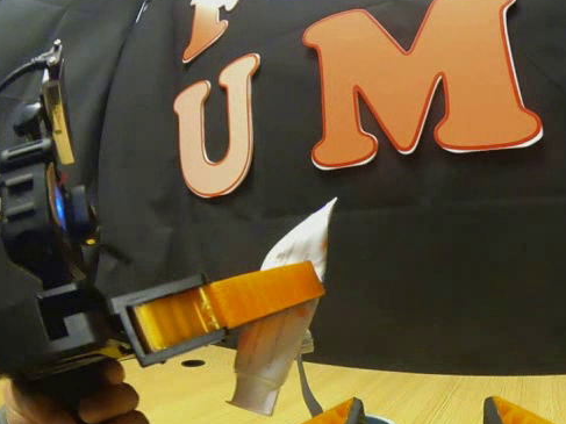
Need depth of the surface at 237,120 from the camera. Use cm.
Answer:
75.6
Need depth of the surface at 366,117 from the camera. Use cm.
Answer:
56.5
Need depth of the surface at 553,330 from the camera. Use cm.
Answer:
38.7
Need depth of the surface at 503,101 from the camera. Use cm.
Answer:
41.6
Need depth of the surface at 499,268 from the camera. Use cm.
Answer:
43.8
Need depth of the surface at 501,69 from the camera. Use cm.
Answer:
41.4
